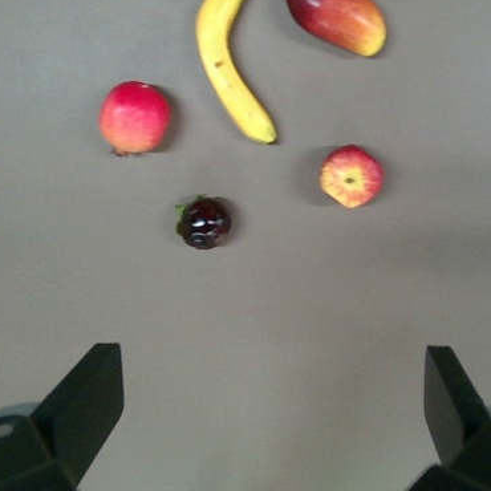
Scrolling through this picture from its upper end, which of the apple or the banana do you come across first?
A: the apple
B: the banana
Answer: B
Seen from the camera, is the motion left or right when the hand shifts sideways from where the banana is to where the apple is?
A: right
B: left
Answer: A
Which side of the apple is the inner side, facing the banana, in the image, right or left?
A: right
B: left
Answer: B
